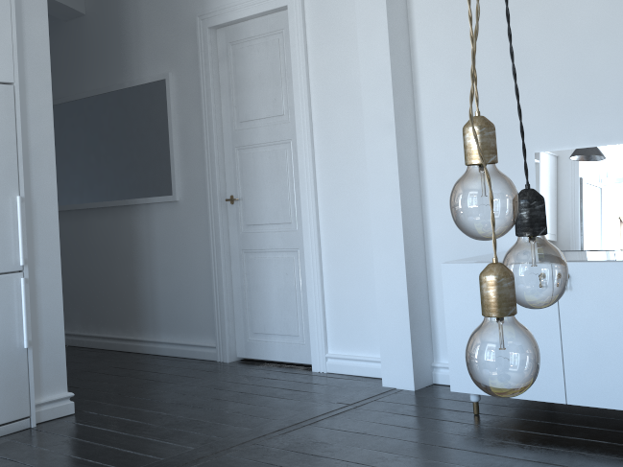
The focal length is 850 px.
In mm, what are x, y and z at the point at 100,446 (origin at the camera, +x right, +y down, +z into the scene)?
(-982, 987, 4123)

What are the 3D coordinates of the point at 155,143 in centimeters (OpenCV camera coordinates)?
(-118, -69, 642)

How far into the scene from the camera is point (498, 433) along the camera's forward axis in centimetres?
375

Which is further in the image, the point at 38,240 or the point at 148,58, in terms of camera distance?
the point at 148,58

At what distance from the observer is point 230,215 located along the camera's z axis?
6.00 meters

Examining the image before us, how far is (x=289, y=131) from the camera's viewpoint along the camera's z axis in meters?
5.55

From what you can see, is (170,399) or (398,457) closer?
(398,457)

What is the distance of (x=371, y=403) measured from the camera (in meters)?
4.51

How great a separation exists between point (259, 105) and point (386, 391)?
215cm

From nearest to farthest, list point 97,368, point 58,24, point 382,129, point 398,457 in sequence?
point 398,457, point 382,129, point 97,368, point 58,24

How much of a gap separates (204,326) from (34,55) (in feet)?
7.74

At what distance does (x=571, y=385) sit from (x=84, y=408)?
2732 millimetres

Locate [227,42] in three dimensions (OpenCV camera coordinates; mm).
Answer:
(-589, -1346, 5898)

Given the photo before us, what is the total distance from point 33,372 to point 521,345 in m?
4.17

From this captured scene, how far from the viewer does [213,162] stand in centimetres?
596

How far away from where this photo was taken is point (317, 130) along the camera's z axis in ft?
17.4

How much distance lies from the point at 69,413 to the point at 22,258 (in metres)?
0.92

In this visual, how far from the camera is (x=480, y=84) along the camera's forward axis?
4.47 m

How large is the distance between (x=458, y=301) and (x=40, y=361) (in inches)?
90.0

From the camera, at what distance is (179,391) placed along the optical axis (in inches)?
204

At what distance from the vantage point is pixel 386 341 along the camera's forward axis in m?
4.80

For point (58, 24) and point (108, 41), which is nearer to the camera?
point (108, 41)

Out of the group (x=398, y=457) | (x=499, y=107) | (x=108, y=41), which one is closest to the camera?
(x=398, y=457)
